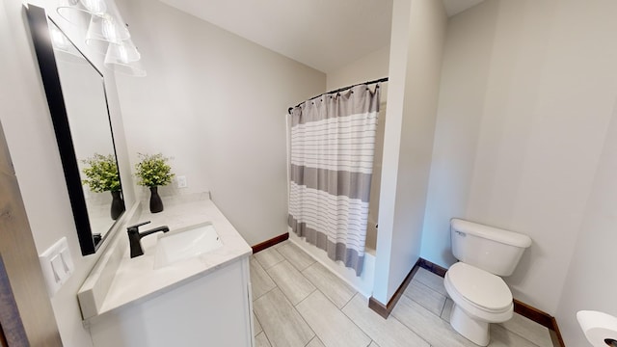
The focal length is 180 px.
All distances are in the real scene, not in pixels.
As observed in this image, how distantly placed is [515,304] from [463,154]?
1.26m

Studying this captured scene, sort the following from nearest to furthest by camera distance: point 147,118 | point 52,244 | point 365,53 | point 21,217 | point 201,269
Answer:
point 21,217
point 52,244
point 201,269
point 147,118
point 365,53

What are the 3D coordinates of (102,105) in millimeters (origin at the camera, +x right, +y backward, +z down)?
(-1111, -976, -367)

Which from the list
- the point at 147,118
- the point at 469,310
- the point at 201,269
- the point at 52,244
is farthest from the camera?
the point at 147,118

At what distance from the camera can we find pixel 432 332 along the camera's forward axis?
1.31 metres

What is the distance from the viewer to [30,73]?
1.61 ft

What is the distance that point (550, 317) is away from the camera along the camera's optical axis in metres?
1.33

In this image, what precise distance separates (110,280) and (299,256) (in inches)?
64.7

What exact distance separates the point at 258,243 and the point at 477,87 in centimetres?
266

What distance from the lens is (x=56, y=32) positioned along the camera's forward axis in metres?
0.60

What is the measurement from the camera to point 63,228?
0.54 meters

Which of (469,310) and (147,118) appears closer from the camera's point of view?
(469,310)

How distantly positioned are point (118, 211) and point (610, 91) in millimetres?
2916

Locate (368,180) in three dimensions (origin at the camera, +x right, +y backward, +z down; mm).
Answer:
(472, -1417, 57)

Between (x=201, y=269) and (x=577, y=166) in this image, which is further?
(x=577, y=166)

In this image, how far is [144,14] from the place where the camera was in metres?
1.38

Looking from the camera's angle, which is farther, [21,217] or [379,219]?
[379,219]

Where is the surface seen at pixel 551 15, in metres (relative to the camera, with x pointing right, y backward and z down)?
(1.61, -1.20, -1.04)

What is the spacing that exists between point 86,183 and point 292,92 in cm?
201

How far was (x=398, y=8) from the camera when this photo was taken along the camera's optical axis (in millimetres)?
1091

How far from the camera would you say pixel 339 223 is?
1.67 metres

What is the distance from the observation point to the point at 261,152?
2.11 meters

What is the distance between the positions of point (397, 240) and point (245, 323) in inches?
45.7
